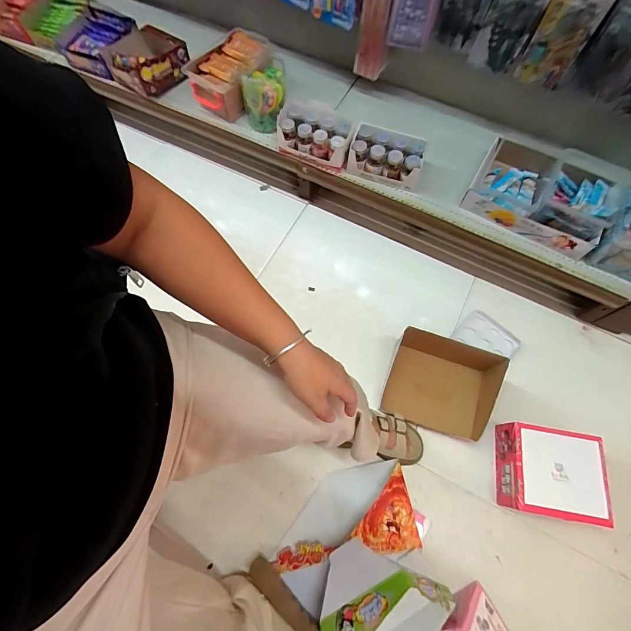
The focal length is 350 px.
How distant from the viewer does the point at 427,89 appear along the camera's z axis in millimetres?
1053

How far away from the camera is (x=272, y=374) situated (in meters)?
0.452

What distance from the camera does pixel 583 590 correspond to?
2.484ft

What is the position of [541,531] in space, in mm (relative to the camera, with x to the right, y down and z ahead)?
(532, 508, 817)

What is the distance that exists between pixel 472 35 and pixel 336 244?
24.94 inches

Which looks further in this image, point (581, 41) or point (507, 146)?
point (507, 146)

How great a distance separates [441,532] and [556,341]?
62.0 centimetres

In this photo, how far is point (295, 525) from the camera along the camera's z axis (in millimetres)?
821

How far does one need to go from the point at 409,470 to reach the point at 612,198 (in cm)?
85.3

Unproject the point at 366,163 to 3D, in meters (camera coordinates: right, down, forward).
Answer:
(0.138, -0.413, 0.942)

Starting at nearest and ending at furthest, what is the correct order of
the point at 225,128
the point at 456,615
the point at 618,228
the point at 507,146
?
the point at 456,615 → the point at 618,228 → the point at 507,146 → the point at 225,128

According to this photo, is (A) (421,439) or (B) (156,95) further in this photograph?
(B) (156,95)

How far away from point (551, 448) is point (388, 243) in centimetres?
70.9

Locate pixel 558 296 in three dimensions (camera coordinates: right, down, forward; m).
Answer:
(0.724, -0.057, 1.034)

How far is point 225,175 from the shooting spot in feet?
4.013

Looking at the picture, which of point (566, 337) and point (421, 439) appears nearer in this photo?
point (421, 439)

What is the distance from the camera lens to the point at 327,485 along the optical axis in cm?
86.3

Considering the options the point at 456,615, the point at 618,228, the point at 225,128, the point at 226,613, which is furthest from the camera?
the point at 225,128

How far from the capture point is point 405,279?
1.111 meters

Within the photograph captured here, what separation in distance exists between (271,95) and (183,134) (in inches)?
16.28

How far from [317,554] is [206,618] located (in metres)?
0.278

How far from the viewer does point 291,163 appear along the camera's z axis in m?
1.010

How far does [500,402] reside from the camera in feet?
3.038
